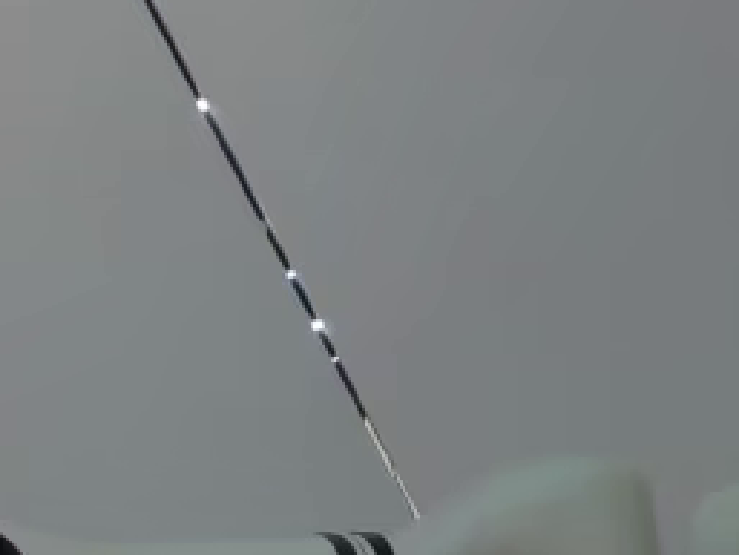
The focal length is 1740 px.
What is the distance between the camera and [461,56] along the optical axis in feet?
3.109

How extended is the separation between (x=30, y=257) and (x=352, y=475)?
199mm

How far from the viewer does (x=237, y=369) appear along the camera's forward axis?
2.987 feet

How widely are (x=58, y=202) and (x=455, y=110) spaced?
213mm

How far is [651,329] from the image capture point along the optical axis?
0.923 metres

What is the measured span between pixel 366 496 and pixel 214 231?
0.160 m

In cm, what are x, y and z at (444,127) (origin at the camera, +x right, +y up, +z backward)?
(4.0, 8.0, -94.0)

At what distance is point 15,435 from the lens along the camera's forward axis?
2.938 ft

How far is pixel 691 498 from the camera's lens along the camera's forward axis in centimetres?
90.4

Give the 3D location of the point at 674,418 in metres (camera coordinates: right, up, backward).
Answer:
(0.162, -0.075, -0.913)

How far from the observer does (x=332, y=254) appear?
36.44 inches

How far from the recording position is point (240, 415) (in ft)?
2.972

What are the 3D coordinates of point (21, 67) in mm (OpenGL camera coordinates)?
(-179, 108, -935)

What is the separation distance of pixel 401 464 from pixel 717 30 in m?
0.295

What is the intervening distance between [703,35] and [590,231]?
126 millimetres

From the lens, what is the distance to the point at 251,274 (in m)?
0.920

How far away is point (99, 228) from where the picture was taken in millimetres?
920

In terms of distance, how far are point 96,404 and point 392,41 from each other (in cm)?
24.9
